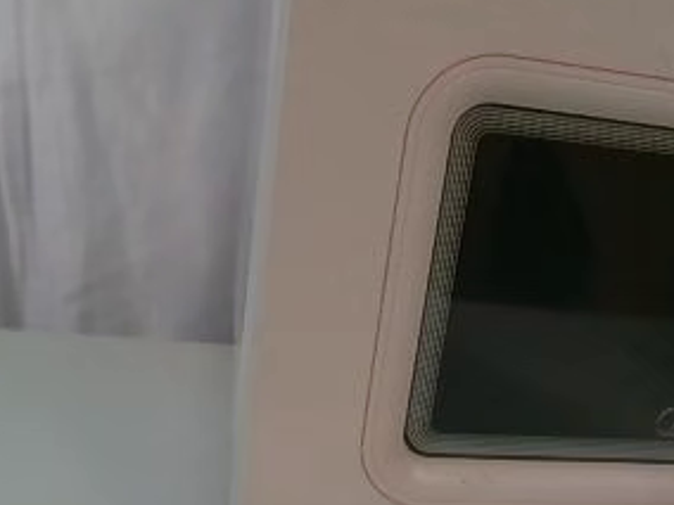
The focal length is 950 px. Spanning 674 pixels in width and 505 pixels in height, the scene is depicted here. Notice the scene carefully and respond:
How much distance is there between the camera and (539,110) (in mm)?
285

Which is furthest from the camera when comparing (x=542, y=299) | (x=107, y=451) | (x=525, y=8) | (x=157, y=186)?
(x=157, y=186)

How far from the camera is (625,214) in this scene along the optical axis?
0.304 meters

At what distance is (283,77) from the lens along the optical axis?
274 mm

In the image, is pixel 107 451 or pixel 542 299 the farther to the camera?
pixel 107 451

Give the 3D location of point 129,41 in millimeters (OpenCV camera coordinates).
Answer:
(-122, -127, 595)

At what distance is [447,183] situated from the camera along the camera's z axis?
29.1cm

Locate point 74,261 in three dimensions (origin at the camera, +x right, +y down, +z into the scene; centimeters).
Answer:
(-16.5, 0.7, 63.1)

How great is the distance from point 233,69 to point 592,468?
36.6cm

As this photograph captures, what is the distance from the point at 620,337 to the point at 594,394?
0.91 inches

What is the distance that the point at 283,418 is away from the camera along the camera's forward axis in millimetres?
311

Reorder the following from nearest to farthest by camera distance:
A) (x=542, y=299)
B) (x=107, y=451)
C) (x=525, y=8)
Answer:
(x=525, y=8) < (x=542, y=299) < (x=107, y=451)

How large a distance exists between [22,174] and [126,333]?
0.394ft

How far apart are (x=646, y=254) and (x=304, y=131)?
4.85 inches

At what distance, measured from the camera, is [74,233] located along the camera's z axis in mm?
626

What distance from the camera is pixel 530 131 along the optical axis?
0.946 ft

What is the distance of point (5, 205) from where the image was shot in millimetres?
618

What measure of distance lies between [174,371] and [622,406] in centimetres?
28.6

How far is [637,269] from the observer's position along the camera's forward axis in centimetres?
31.2

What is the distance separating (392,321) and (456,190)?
4.7 cm

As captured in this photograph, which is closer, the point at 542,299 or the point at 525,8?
the point at 525,8

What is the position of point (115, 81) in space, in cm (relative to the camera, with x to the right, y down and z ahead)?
(-13.2, -10.3, 60.1)

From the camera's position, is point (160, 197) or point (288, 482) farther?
point (160, 197)
